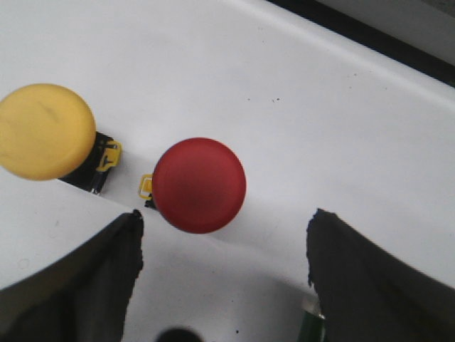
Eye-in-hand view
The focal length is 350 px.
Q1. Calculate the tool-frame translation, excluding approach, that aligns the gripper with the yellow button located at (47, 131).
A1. 6.8 centimeters to the left, then 3.3 centimeters up

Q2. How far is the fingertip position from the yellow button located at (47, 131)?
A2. 8.2 centimeters

